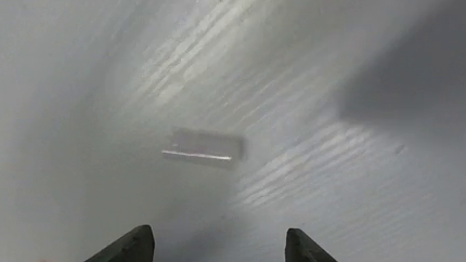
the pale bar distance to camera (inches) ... 9
